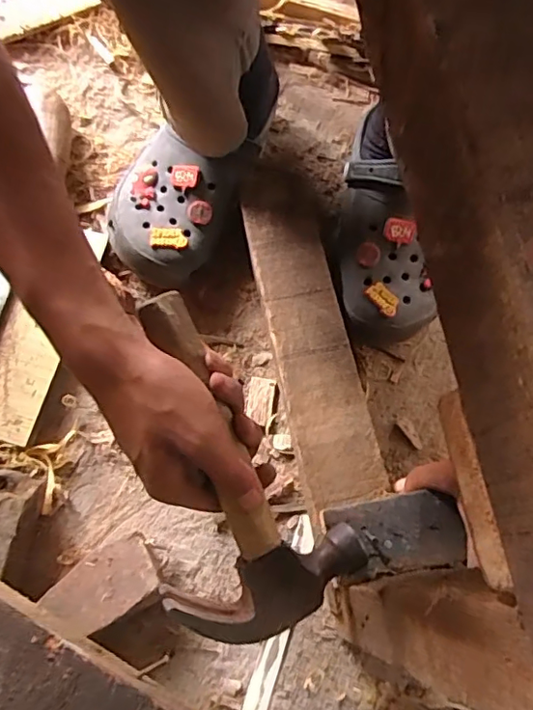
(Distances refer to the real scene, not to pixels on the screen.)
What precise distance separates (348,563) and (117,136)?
0.482 meters

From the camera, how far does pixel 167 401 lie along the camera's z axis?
0.297 m

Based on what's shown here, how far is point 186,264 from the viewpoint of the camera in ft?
1.619

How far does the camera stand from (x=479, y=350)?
0.453 feet

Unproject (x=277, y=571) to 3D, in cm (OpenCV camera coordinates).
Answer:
(0.7, 13.3, 34.1)

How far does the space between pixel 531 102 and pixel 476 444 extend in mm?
85

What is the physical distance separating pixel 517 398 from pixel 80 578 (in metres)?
0.366

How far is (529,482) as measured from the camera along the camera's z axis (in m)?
0.123

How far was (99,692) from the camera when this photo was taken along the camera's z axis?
0.324 meters

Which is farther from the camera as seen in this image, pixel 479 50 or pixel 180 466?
pixel 180 466

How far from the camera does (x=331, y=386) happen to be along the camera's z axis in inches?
17.70

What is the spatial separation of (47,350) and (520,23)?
0.429 meters

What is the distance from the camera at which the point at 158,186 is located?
497 millimetres

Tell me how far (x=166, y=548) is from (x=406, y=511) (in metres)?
0.190

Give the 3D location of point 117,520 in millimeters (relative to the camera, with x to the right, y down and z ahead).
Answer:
(-121, 134, 450)

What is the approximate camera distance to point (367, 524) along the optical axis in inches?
15.61

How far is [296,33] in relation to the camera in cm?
61.5

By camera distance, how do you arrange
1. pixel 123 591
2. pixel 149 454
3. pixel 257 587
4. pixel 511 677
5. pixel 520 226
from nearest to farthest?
pixel 520 226
pixel 511 677
pixel 149 454
pixel 257 587
pixel 123 591

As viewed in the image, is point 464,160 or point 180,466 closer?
point 464,160

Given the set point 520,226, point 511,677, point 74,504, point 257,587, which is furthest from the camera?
point 74,504

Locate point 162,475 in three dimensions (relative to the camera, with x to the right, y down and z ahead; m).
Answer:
(-0.057, 0.066, 0.307)

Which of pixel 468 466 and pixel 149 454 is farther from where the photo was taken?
pixel 149 454

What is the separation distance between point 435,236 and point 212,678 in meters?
0.386
